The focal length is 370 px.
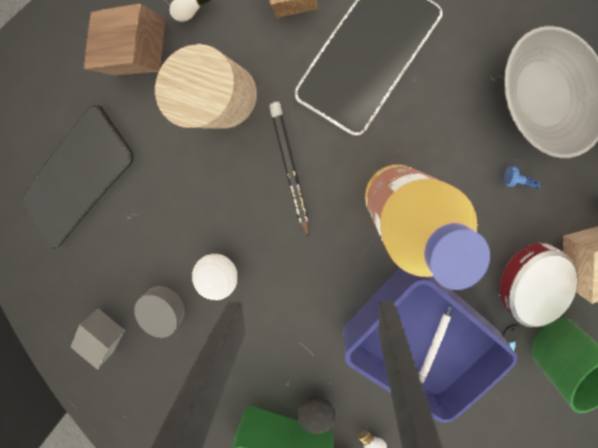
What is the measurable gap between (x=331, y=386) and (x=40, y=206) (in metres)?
0.392

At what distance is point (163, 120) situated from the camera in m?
0.331

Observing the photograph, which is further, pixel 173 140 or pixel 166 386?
pixel 166 386

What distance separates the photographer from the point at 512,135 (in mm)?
305

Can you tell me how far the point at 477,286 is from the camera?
1.128ft

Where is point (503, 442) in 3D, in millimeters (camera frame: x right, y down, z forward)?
(277, 305, 395)

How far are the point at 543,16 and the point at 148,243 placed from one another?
46.4 centimetres

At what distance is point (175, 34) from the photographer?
12.20 inches

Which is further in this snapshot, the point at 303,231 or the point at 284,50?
the point at 303,231

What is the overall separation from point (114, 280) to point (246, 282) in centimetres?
15.6

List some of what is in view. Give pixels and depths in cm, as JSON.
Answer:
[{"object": "bottle", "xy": [420, 219], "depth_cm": 18.6}, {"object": "ball", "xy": [214, 277], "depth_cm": 32.0}, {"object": "cylinder", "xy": [204, 89], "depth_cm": 24.3}, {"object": "phone", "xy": [367, 53], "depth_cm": 29.4}, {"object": "pencil", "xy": [289, 165], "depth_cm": 32.3}, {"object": "tray", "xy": [455, 355], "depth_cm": 36.2}]

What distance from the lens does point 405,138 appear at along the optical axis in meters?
0.316

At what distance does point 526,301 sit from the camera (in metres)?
0.307

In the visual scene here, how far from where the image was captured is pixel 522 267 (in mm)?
304

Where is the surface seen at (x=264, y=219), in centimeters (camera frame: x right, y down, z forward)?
(-3.2, -0.4, 34.6)

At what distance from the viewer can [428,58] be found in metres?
0.297

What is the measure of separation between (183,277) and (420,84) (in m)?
0.297
